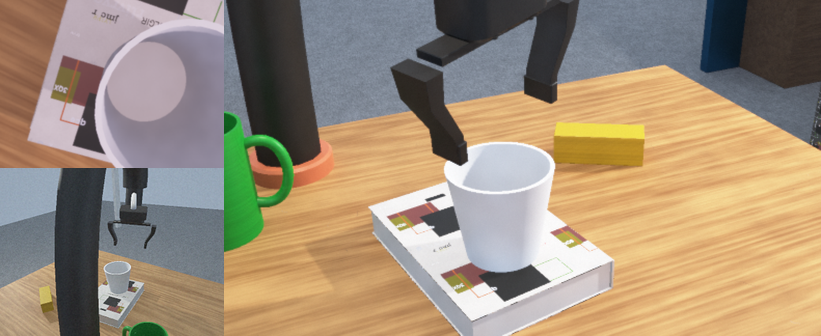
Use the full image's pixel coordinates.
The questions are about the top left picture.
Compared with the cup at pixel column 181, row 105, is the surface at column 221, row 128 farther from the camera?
no
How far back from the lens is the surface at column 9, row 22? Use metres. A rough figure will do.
0.27 metres
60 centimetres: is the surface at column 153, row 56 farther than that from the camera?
no
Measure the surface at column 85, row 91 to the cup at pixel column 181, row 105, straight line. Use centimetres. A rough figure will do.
7 centimetres
